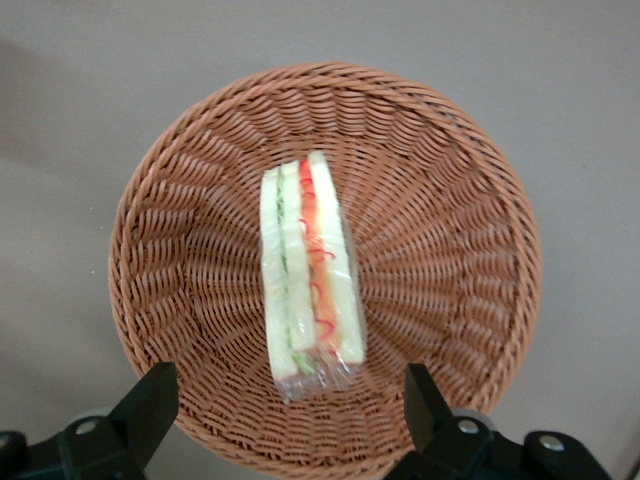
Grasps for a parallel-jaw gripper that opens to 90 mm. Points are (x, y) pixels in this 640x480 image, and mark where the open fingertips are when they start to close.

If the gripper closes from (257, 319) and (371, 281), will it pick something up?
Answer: Yes

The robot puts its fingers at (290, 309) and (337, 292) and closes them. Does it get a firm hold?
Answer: No

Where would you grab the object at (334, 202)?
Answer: [[249, 286], [366, 255]]

